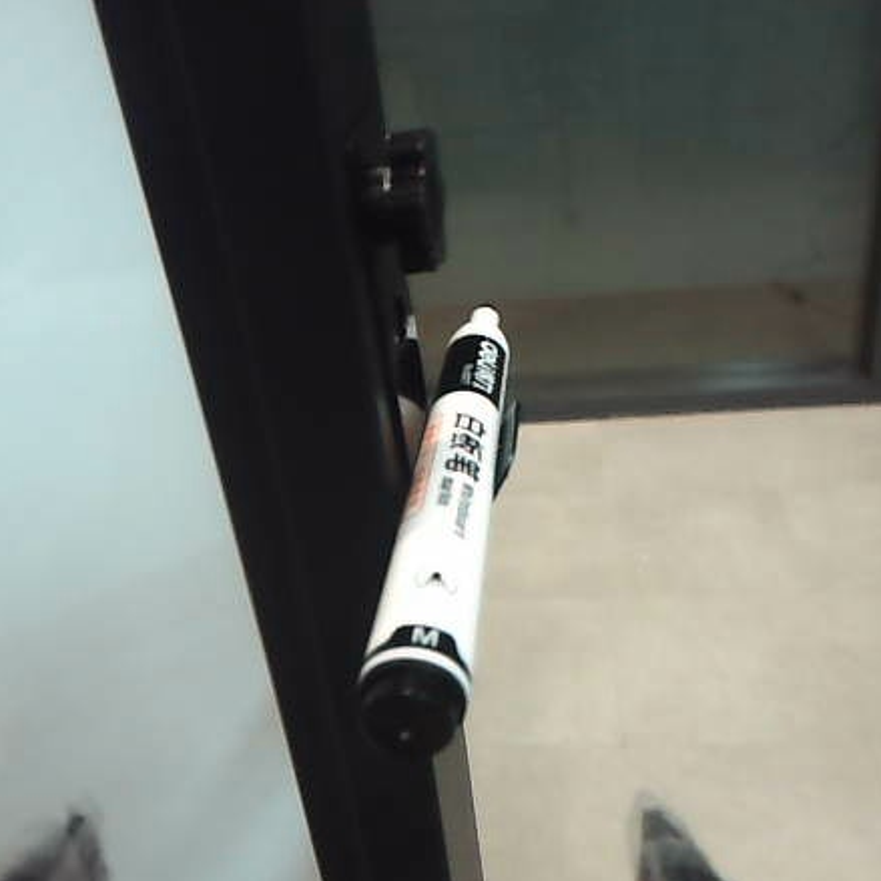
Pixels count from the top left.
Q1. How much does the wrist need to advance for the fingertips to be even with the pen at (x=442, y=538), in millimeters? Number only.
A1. 52

